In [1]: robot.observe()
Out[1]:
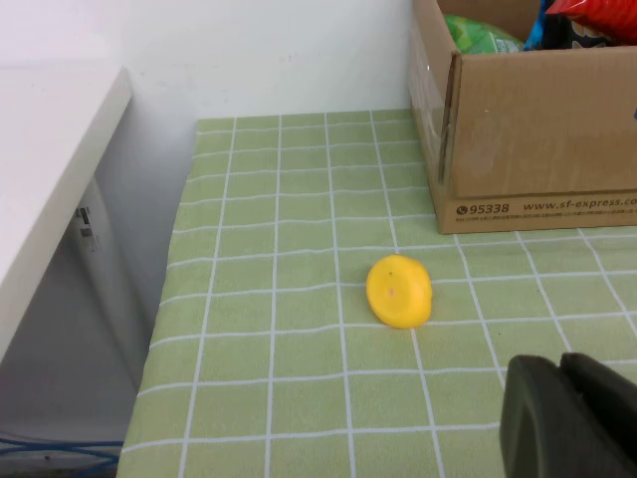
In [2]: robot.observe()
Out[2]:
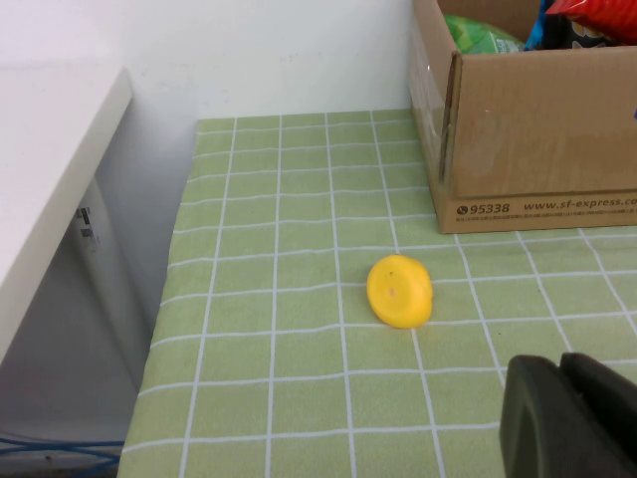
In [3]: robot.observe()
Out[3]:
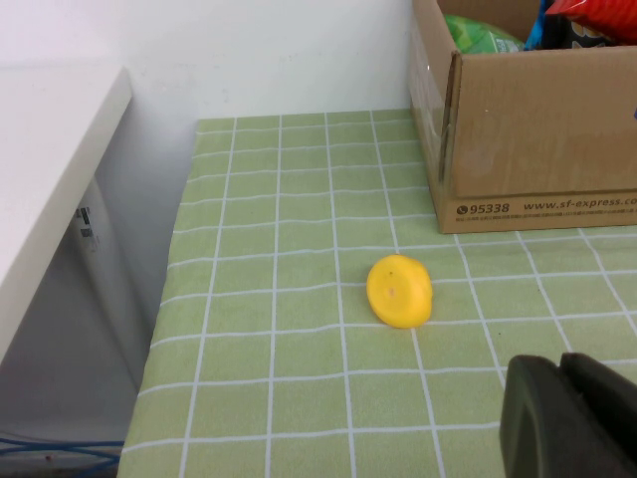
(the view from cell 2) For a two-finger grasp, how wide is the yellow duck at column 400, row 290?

4.2 cm

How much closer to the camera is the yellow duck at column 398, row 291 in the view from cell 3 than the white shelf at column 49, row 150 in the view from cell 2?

8.6 cm

